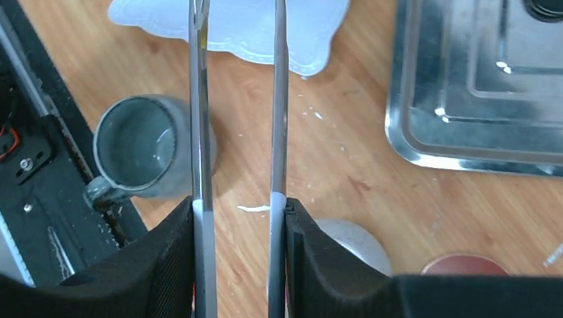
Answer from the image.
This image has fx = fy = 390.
1. Find the distance between pixel <251, 127> and pixel <322, 243>. (Unit: centimetres) Digits only.
29.2
2. what depth is pixel <147, 313> at
(Unit: centimetres) Digits only.
7.3
3. how far is pixel <2, 89> from pixel <224, 159> in real life
(Unit: centimetres) Digits only.
28.1
4. How far off is pixel <322, 243> from whoever took this picture in centimetres? Digits only.
9.9
5. pixel <513, 50> further than 10 cm from cam
Reply YES or NO.
YES
6. I need the depth offset of pixel <2, 89> relative to pixel <501, 38>, please. (Unit: centimetres) Digits only.
9.3
7. Quick one: depth of pixel <251, 127> in centimetres? Digits only.
38.3
